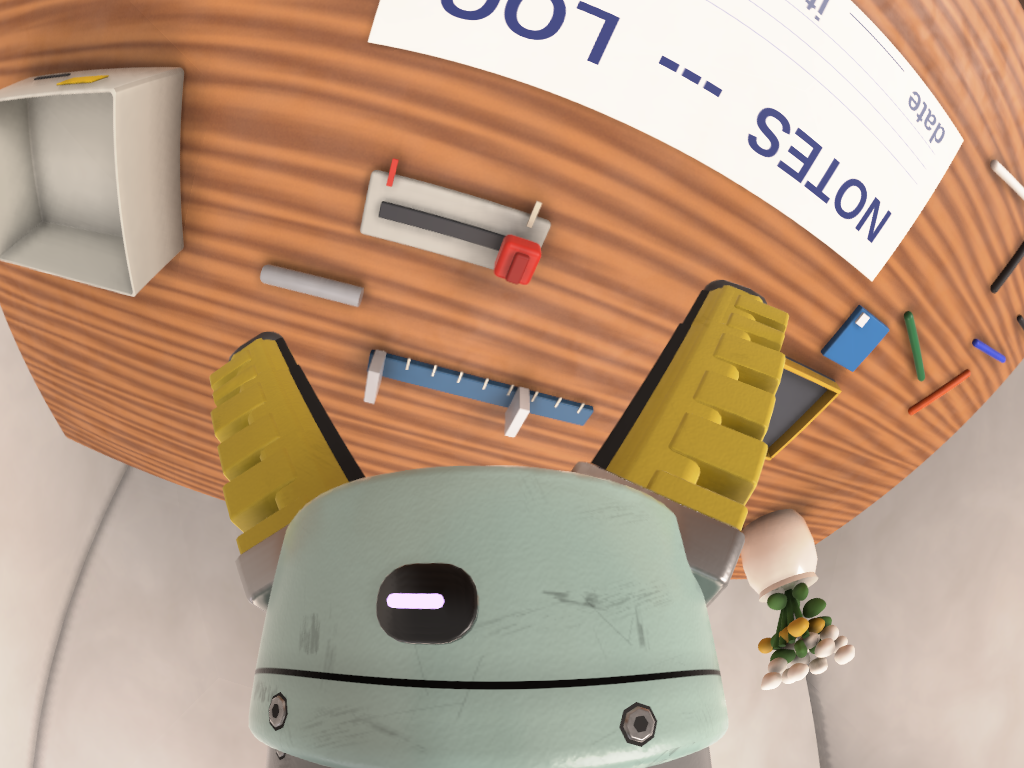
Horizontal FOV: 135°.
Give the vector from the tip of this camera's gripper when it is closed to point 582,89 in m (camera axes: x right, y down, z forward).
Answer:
(0.050, -0.172, 0.106)

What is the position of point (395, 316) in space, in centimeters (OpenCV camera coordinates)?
(-9.7, -5.6, 35.1)

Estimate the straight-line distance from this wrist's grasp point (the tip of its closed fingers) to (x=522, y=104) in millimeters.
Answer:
202

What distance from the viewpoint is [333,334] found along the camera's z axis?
36.3 centimetres

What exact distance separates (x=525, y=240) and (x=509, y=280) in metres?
0.03

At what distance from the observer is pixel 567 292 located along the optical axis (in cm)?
33.5

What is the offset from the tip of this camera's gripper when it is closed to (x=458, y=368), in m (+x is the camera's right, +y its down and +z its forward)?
(-0.042, -0.004, 0.274)

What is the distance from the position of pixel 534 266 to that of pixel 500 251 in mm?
25

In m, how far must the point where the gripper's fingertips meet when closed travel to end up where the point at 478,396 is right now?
0.29

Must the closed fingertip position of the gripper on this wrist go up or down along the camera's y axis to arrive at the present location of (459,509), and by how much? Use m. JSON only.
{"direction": "down", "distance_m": 0.023}

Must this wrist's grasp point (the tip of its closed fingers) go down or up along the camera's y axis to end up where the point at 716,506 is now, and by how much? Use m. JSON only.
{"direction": "down", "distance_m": 0.028}

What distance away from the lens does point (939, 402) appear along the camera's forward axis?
431 millimetres

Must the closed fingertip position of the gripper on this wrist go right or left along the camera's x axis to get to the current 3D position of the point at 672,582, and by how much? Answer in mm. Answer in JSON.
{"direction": "right", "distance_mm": 25}

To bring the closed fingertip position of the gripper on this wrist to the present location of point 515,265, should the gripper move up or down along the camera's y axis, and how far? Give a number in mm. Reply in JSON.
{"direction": "up", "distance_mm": 65}

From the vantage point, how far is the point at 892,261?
29.0cm

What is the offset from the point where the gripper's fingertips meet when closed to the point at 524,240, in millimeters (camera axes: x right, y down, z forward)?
(14, -85, 160)

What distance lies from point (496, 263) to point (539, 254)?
29mm

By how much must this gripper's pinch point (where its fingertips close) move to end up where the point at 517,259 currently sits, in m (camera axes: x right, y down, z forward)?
(0.010, -0.069, 0.150)

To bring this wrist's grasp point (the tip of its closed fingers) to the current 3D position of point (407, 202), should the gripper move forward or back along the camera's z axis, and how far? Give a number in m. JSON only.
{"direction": "forward", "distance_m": 0.155}

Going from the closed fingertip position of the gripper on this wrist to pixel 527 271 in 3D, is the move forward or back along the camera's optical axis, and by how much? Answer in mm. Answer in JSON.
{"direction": "forward", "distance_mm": 163}
